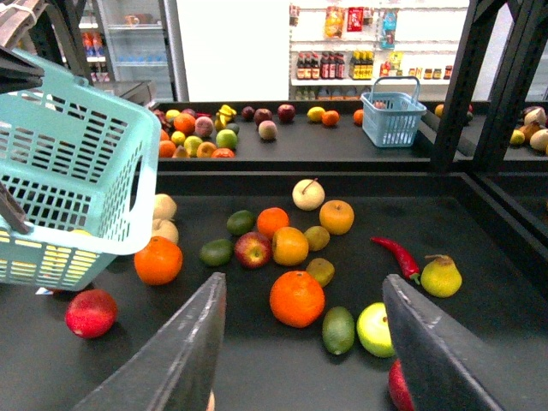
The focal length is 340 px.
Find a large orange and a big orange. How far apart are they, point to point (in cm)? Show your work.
Large orange: pixel (297, 297), depth ≈ 58.5 cm
Big orange: pixel (272, 218), depth ≈ 83.2 cm
Offset across the image ≈ 13.6 cm
Depth offset = 83.2 − 58.5 = 24.7 cm
Straight-line distance = √(offset across the image² + depth offset²) = √(13.6² + 24.7²) = 28.2 cm
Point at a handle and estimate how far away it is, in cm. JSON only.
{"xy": [12, 211], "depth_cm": 31.8}
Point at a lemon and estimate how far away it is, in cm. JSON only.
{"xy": [314, 113], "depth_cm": 177.4}
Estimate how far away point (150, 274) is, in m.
0.674
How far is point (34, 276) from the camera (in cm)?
46.5
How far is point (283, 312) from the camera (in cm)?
59.1
